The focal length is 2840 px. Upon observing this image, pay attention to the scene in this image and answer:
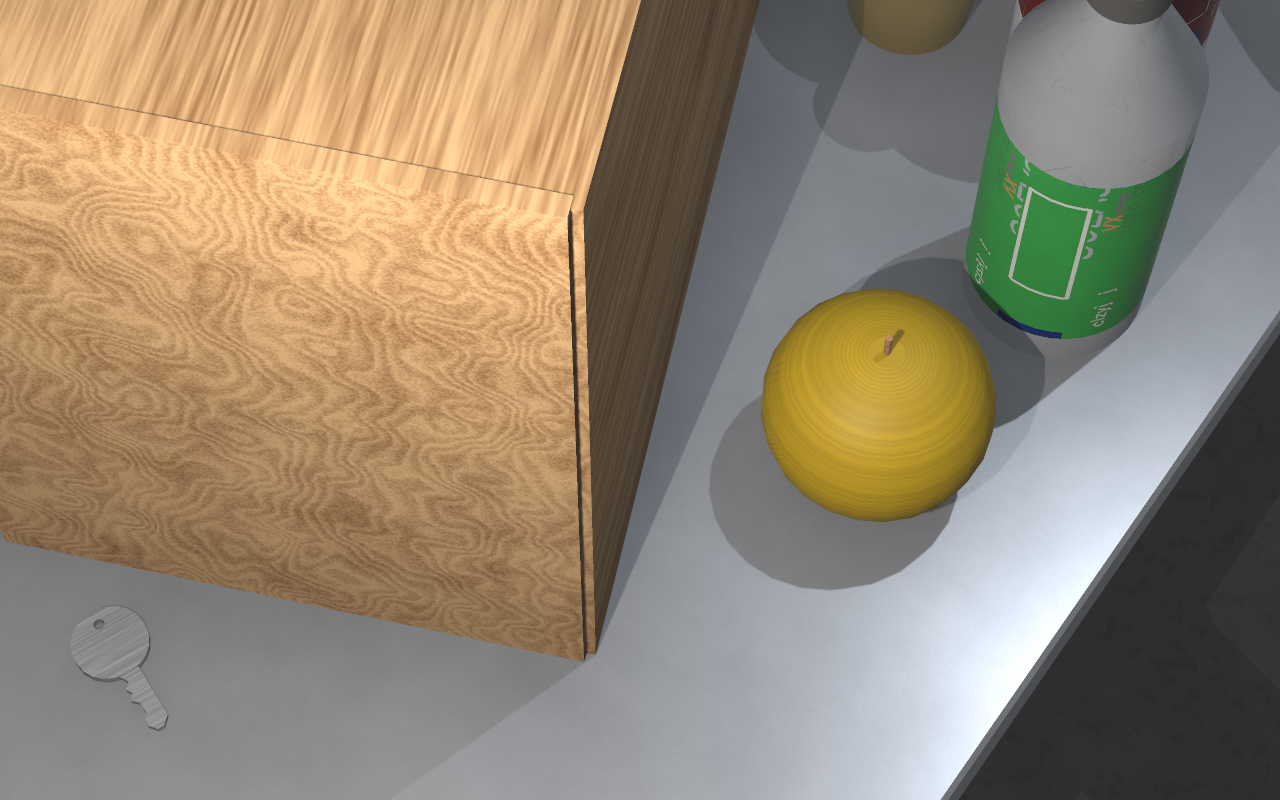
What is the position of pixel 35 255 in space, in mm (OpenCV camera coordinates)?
(-177, -42, 834)

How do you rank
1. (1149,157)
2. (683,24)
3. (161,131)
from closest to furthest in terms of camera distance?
(161,131), (683,24), (1149,157)

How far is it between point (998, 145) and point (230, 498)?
0.29m

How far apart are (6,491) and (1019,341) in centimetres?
37.6

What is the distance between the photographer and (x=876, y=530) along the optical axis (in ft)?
3.41

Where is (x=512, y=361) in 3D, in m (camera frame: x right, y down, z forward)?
(-0.037, -0.011, 0.826)

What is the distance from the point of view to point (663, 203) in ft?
3.09

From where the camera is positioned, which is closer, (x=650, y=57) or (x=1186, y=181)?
(x=650, y=57)

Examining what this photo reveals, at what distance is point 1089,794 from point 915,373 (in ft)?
2.44

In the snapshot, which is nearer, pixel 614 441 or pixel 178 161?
pixel 178 161

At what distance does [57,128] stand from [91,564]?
0.30 meters

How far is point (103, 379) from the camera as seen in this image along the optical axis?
898mm

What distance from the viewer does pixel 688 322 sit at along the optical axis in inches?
42.53

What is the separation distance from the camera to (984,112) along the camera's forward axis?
3.692ft

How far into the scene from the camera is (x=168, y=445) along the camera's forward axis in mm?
931

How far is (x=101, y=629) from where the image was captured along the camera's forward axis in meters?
1.02

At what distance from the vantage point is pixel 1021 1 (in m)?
1.10

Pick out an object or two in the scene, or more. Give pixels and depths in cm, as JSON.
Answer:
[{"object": "key", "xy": [118, 656], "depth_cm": 101.2}]
